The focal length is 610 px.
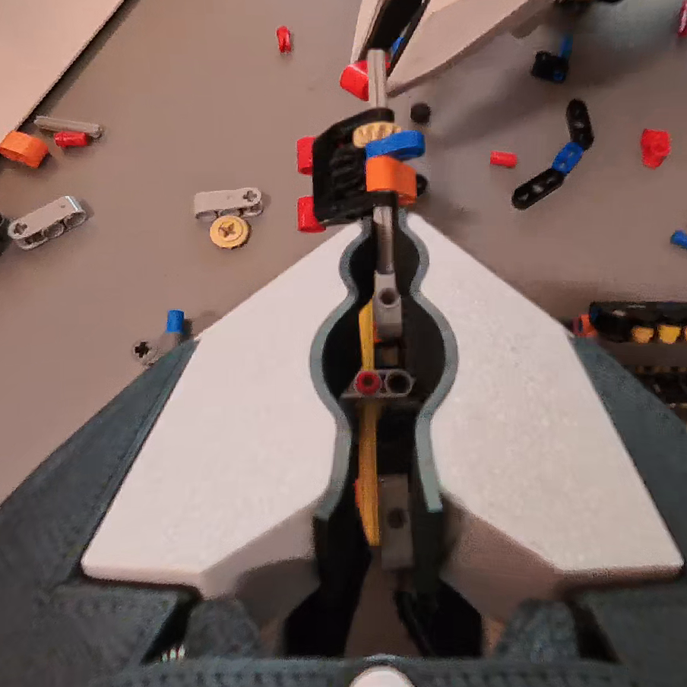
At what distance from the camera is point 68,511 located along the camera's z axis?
7.4cm

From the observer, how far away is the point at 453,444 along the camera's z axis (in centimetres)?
7.8

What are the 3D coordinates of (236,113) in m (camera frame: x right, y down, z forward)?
(-0.041, -0.091, 0.235)

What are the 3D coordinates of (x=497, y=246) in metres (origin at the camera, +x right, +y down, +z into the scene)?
(0.056, -0.036, 0.216)

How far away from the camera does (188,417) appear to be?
0.084 m

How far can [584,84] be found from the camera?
0.244m

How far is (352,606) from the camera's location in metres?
0.175

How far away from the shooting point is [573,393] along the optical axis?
8.4 cm

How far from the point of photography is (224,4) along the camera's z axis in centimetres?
25.6

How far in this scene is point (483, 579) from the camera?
71 millimetres

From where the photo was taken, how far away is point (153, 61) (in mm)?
243
